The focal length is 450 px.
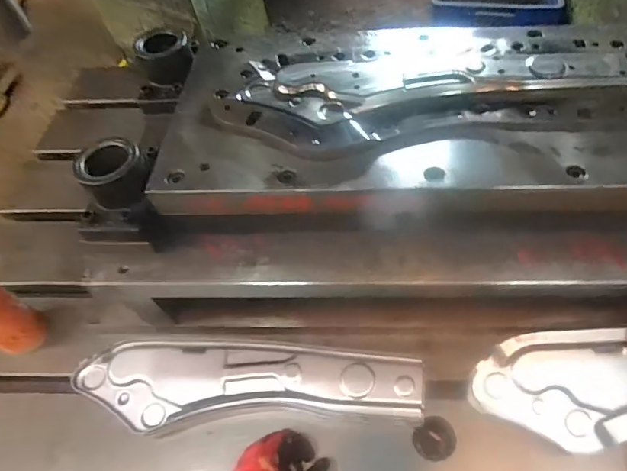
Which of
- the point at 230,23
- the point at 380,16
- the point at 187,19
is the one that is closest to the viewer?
the point at 187,19

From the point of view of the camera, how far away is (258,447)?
50.6 cm

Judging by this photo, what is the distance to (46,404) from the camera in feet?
3.253

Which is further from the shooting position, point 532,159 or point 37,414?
point 37,414

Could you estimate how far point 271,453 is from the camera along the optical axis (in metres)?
0.485

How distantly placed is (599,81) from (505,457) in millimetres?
454

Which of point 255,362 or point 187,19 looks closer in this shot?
point 255,362

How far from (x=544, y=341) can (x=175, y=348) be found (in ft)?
1.511

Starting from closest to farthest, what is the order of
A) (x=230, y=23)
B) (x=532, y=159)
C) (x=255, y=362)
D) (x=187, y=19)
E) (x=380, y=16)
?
(x=532, y=159), (x=255, y=362), (x=187, y=19), (x=230, y=23), (x=380, y=16)

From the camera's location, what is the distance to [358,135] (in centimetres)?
50.1

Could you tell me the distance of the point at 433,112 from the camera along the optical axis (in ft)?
1.670

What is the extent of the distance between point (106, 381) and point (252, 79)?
1.413 ft

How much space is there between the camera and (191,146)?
1.765 feet

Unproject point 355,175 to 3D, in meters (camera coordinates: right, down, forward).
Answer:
(0.047, -0.065, 0.489)

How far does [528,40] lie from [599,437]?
1.624 ft

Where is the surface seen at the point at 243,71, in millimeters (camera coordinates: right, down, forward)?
(-87, -211, 604)

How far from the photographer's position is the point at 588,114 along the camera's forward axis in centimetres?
47.0

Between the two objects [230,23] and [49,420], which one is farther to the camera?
[230,23]

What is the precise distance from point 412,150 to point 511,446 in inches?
14.55

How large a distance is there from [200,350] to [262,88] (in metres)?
0.344

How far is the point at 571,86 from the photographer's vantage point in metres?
0.485

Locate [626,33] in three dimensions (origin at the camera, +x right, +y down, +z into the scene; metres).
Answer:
(0.411, -0.266, 0.553)

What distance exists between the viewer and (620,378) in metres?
0.453
